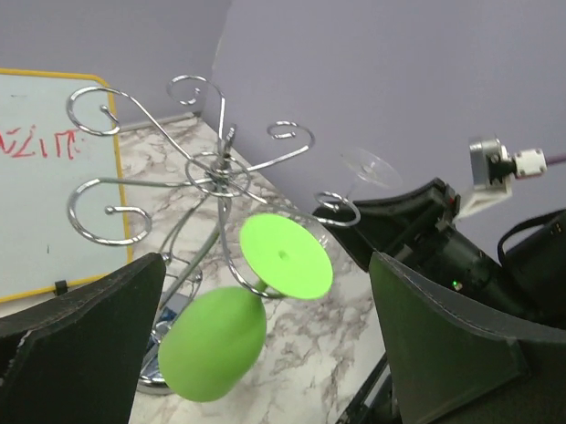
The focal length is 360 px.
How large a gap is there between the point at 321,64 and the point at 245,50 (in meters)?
0.213

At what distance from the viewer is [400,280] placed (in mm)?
114

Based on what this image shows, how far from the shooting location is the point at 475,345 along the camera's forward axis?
7.0cm

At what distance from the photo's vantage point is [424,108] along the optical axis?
62.4 centimetres

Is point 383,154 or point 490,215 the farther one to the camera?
point 383,154

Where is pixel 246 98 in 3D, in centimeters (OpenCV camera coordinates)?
(-8.8, -27.7, 87.8)

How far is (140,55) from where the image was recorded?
0.729 meters

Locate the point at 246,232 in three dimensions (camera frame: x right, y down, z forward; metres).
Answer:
(-0.025, 0.015, 0.251)

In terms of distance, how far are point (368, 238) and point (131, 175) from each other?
21.35 inches

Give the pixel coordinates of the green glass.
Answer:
[212, 344]

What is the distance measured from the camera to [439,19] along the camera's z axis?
56.1 cm

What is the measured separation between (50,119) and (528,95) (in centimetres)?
66.2

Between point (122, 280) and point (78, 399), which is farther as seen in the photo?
point (122, 280)

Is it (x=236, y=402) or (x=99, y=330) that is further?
(x=236, y=402)

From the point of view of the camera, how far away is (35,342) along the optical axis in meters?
0.072

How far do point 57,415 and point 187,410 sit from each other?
17.48 inches

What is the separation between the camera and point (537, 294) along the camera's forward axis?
288 mm

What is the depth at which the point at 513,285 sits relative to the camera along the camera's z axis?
0.303 meters
